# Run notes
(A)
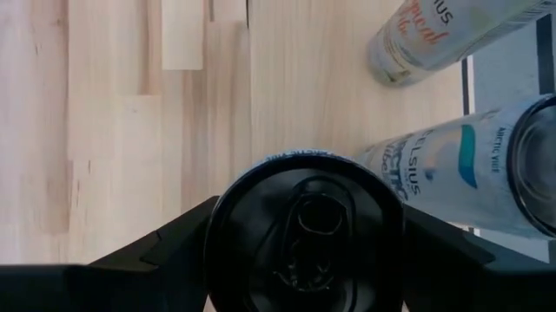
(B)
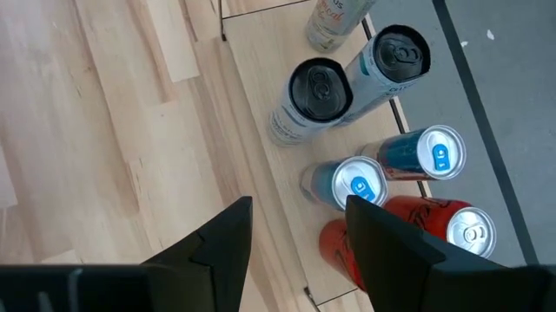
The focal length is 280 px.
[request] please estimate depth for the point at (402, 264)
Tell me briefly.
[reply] About 2.7 inches.
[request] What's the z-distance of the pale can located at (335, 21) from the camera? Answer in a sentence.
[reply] The camera is 13.1 inches from the pale can located at (335, 21).
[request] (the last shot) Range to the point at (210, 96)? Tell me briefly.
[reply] The depth is 16.3 inches.
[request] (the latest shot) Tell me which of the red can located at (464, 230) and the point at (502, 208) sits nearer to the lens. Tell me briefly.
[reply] The red can located at (464, 230) is nearer.
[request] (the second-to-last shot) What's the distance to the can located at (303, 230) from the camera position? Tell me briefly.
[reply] 3.1 inches or so.
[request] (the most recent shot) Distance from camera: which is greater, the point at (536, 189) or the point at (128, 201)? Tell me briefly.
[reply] It would be the point at (536, 189).
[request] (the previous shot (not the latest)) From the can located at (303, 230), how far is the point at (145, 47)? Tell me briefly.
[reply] The distance is about 11.3 inches.
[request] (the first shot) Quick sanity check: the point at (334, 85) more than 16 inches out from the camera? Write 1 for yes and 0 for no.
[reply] 0
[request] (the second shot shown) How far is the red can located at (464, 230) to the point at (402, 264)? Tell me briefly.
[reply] roughly 10.2 inches
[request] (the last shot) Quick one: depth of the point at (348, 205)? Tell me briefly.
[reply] The point at (348, 205) sits about 4.1 inches away.
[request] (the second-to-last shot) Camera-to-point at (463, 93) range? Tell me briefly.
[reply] It's about 10.2 inches away.
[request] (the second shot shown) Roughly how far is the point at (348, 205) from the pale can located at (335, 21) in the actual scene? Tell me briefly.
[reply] ~11.5 inches
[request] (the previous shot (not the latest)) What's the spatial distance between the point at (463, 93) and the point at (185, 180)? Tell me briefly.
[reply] Around 11.0 inches.
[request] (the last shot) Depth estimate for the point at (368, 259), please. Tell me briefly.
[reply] Maybe 3.4 inches.
